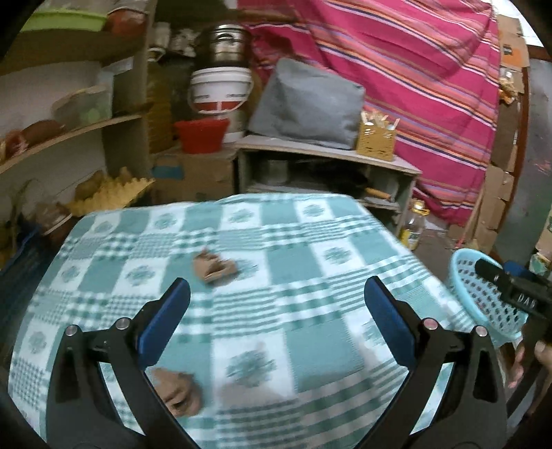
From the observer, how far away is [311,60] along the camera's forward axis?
2.786 ft

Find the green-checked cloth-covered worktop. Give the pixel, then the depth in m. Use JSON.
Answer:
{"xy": [310, 249], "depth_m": 0.354}

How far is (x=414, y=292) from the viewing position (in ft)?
0.865

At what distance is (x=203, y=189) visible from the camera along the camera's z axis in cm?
73.2

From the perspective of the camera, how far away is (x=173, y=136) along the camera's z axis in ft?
2.833

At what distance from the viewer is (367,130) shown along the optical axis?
2.380 ft

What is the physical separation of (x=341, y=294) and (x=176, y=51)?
120.8 cm

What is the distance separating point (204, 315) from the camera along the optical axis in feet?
0.746

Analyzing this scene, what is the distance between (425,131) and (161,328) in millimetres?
1367

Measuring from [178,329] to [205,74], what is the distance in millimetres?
963

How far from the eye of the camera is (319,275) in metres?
0.300

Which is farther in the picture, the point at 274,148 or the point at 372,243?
the point at 274,148

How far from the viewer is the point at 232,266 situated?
10.90 inches

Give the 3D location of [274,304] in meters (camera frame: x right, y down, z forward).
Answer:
(-0.002, 0.105, 0.252)

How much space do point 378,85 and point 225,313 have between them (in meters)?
1.177

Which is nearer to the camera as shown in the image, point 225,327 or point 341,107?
point 225,327

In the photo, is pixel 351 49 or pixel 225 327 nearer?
pixel 225 327

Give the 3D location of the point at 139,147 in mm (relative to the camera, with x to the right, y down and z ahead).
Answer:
(-512, -270, 649)
